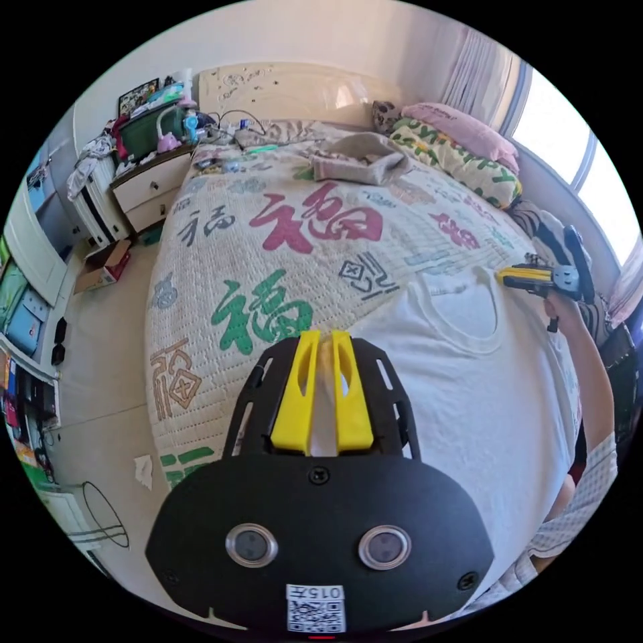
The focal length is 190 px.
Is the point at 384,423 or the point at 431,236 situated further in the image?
the point at 431,236

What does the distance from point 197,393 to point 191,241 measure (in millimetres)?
234

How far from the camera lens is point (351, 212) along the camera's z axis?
0.276m

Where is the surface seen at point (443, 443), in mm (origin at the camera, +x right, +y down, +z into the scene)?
(111, 107, 134)

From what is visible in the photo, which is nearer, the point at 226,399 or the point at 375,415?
the point at 375,415

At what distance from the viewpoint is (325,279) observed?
8.11 inches

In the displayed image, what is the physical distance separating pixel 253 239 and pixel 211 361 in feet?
0.572

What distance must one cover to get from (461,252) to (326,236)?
25.2cm

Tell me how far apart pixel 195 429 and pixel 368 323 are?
0.188m

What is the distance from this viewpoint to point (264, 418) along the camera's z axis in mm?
67

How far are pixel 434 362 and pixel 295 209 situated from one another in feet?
1.003

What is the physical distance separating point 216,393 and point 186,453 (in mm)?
64

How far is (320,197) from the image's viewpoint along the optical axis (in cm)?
30.0

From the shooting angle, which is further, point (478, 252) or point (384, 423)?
point (478, 252)

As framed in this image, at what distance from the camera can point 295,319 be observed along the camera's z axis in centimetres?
18.3

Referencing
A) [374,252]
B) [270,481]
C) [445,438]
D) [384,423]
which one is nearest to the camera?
[270,481]

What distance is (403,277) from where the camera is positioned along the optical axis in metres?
0.214

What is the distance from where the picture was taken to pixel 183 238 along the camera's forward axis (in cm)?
23.6

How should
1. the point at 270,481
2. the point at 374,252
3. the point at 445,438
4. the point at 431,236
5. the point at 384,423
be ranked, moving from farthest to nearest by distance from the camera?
the point at 431,236 > the point at 374,252 > the point at 445,438 > the point at 384,423 > the point at 270,481

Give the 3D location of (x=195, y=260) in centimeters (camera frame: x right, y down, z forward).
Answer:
(-17.9, -9.4, 21.5)

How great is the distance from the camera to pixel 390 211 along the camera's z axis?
293 mm

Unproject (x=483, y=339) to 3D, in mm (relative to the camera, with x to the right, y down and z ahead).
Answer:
(205, 15, 191)

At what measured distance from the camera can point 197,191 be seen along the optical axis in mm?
306
